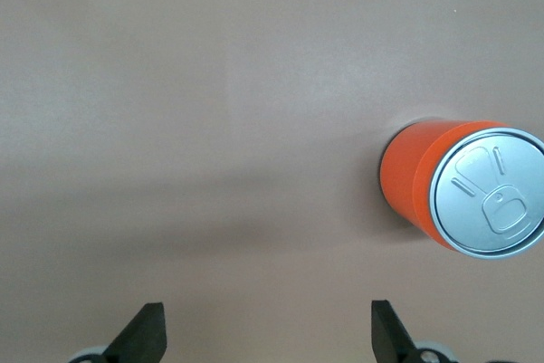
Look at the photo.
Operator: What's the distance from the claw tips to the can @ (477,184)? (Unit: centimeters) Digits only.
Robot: 35.4
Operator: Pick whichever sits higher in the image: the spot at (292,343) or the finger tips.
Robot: the finger tips
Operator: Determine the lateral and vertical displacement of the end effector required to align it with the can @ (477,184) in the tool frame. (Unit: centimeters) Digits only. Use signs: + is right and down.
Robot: [23.8, -2.3]
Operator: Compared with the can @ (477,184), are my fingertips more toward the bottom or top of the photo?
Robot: bottom
